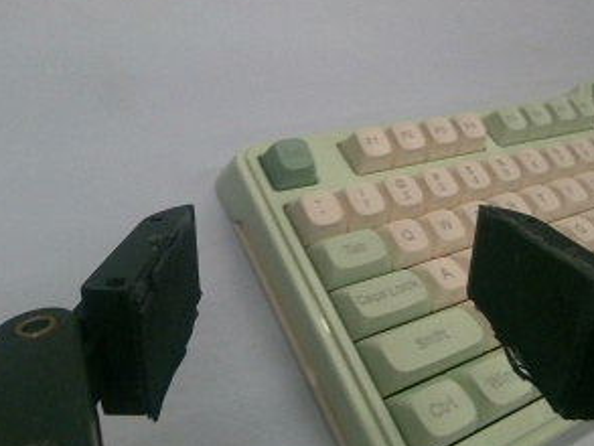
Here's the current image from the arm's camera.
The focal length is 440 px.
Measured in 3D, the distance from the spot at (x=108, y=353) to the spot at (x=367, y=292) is 92 millimetres.
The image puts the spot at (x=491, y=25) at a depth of 404 millimetres.
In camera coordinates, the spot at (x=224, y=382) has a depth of 148 millimetres.
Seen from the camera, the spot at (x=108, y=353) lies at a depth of 69 millimetres.
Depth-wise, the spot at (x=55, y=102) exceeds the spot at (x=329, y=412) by 84 millimetres.
